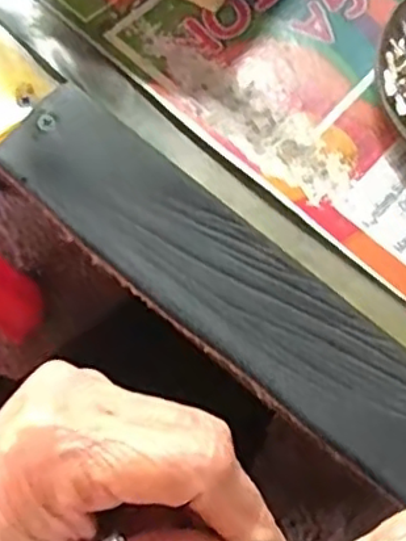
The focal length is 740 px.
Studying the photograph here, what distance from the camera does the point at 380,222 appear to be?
0.32 m

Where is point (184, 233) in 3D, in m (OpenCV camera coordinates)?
(-0.007, -0.016, 0.315)

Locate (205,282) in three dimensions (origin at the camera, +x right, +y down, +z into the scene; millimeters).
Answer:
(1, 5, 310)

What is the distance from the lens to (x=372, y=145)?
1.101 feet

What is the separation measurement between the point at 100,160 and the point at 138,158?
0.02 m

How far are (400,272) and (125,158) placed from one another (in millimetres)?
129

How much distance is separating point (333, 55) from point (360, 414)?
6.73 inches

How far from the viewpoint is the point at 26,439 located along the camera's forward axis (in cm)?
18.7

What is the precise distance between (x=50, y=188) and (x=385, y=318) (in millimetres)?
154

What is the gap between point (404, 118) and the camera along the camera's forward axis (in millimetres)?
325

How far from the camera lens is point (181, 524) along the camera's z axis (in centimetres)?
21.0

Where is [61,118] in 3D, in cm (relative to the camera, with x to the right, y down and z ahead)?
(-6.3, -6.8, 33.5)

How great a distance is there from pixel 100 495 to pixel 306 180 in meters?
0.18

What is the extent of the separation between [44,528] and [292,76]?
23.5cm

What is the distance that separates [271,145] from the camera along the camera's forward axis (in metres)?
0.33

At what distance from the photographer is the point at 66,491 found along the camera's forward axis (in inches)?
7.28

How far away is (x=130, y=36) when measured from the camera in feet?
1.15

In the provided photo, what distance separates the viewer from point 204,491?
7.39 inches
